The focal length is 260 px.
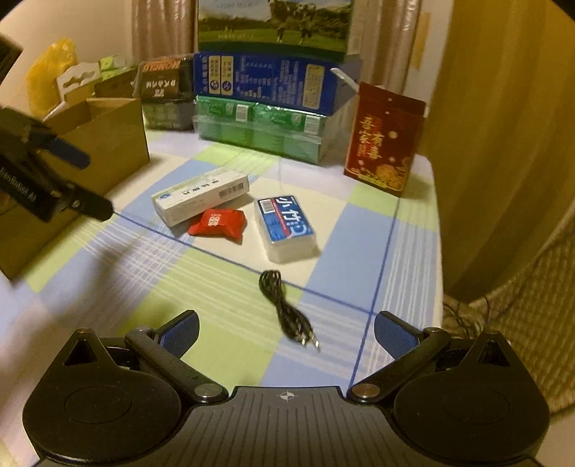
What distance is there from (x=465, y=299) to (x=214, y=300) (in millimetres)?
851

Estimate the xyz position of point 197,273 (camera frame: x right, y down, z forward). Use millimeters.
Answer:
(-99, 28, 286)

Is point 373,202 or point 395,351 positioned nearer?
point 395,351

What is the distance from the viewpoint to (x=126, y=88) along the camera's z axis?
1.025 metres

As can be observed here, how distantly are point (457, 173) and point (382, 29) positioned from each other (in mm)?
946

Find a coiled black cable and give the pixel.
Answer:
(286,308)

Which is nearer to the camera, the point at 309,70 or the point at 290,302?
the point at 290,302

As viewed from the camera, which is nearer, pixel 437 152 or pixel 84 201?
pixel 84 201

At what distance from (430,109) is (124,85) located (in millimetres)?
1367

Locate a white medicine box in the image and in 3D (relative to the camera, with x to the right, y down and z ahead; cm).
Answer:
(202, 196), at (-10.6, -6.5, 32.2)

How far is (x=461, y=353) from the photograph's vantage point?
7.3 cm

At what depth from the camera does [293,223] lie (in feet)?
0.999

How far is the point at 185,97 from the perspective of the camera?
0.474m

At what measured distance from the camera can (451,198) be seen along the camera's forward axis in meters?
0.592

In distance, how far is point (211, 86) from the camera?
1.408 feet

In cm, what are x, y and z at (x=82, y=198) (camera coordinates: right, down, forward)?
(-15.5, -3.8, 15.8)

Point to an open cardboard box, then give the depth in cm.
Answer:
[107,143], 33.5 cm

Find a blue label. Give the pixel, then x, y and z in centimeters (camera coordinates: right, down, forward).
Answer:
[287, 226], at (0.1, -2.4, 30.0)

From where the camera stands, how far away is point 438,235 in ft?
1.182

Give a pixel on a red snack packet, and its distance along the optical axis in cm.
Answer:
(218, 223), 31.5 cm

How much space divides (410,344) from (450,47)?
600mm

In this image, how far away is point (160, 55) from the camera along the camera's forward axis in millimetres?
1368

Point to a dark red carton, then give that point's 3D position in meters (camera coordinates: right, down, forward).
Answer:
(384,139), at (0.144, -0.160, 0.356)
